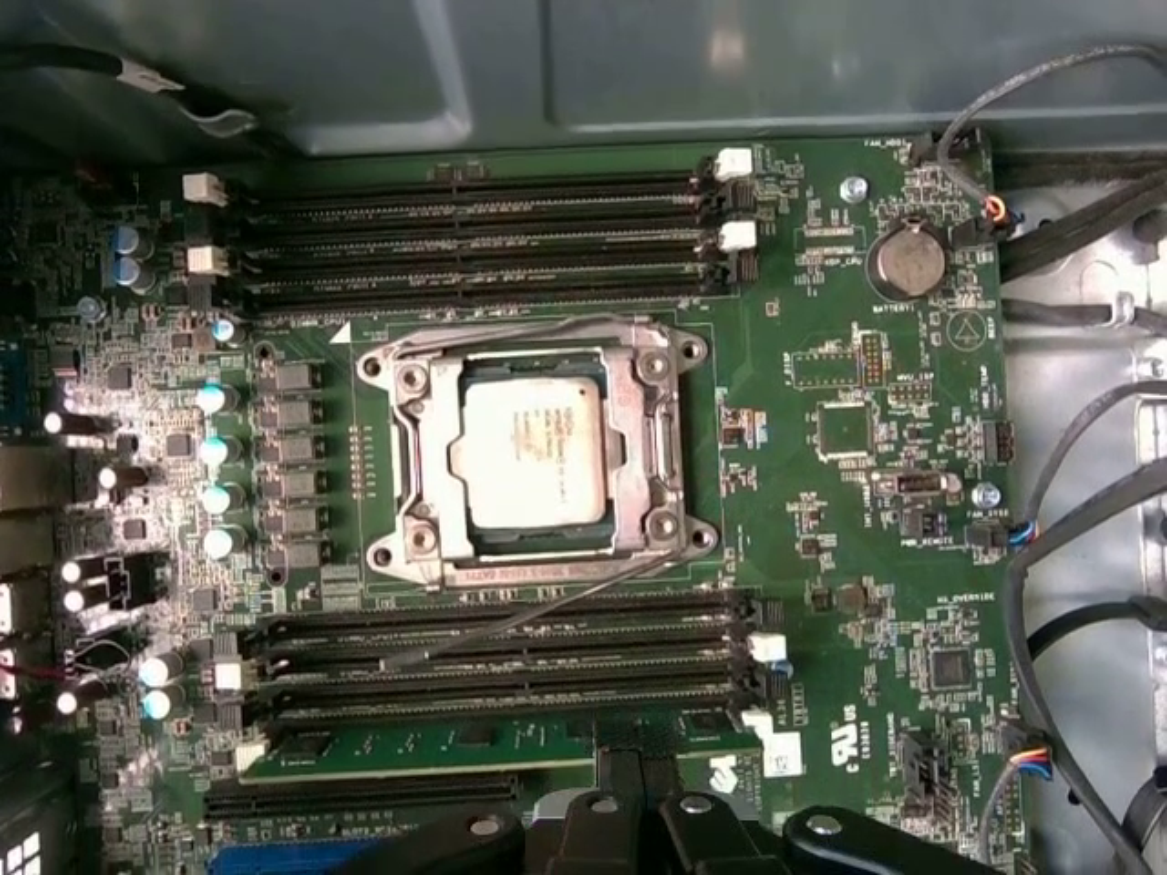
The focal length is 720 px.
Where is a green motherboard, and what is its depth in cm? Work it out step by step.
Location: (471, 387)
Opposite edges: (58, 518), (1006, 492)
Span in the image = √((1006 - 58)² + (518 - 492)²) = 948 px
True span ≈ 28.1 cm
Distance = focal length · true span / span in the image = 720 · 28.1 / 948 = 21.3 cm
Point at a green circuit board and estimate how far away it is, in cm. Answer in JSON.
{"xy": [845, 429], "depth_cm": 21.6}
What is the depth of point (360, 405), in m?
0.21
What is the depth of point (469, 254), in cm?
20.8
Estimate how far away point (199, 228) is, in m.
0.20
